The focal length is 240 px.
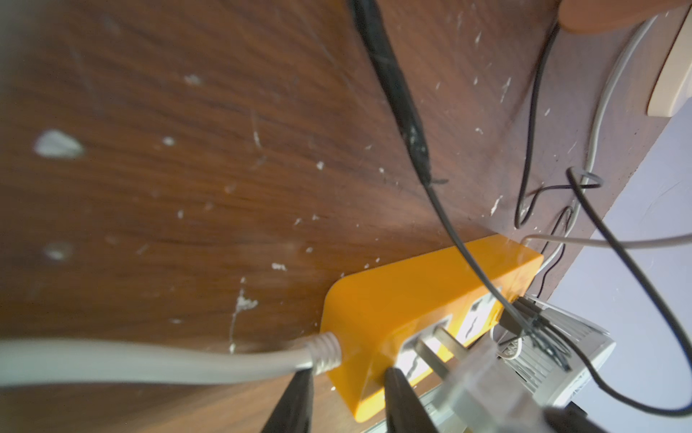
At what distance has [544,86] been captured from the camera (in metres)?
0.134

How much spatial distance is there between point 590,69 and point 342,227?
20.7cm

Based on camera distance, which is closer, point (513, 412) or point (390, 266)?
point (513, 412)

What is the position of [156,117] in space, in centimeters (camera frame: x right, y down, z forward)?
(-4.0, -2.2, 5.2)

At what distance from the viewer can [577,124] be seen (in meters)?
0.191

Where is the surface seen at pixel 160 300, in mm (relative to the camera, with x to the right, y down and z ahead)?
(-49, 18, 64)

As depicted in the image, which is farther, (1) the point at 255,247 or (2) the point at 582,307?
(2) the point at 582,307

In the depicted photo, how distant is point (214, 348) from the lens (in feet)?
0.262

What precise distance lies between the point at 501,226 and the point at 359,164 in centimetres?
15.1

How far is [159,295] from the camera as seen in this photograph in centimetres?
6.3

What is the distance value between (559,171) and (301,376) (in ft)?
0.841

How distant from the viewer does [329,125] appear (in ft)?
0.239

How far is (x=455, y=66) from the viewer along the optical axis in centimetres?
9.1

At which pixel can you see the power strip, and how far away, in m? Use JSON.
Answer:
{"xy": [393, 300], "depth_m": 0.098}

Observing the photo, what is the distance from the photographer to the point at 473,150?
12.1 cm

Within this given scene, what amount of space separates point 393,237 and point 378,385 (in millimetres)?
57

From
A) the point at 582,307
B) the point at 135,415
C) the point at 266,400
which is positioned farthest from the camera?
the point at 582,307

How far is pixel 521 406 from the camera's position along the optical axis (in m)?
0.076
